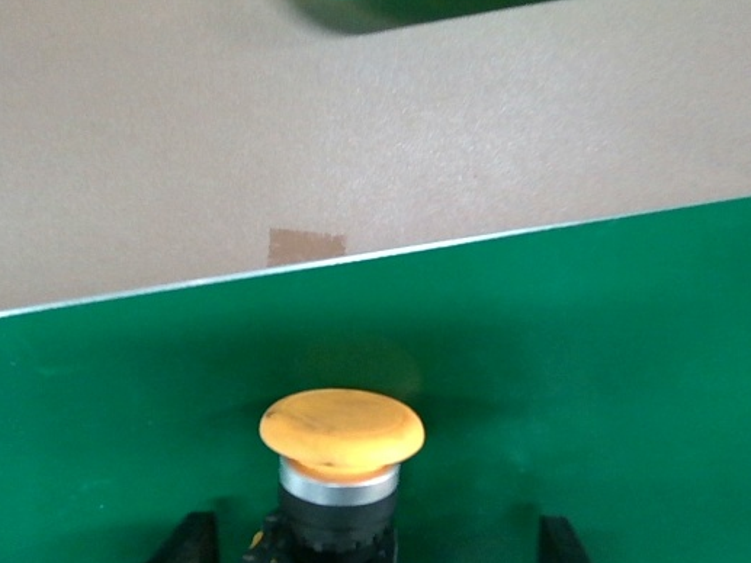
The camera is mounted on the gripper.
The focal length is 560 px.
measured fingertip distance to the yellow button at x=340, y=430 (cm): 5
